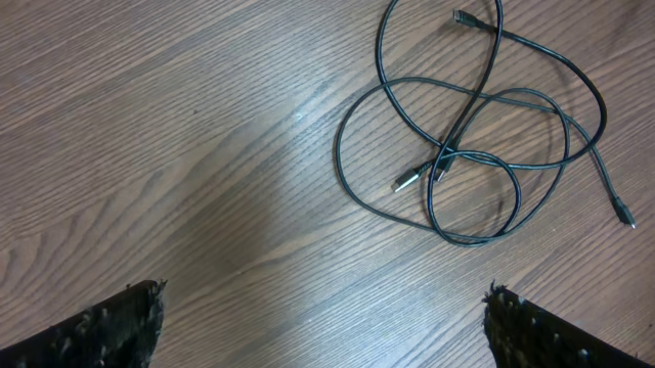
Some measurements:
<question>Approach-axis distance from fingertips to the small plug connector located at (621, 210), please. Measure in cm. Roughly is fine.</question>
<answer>25</answer>
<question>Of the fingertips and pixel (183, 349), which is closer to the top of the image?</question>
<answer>the fingertips</answer>
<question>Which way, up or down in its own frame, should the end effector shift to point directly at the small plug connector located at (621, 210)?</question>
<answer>down</answer>
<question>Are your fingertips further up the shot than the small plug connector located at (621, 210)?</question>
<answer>no</answer>
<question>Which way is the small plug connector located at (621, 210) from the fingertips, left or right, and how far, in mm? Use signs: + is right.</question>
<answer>329</answer>
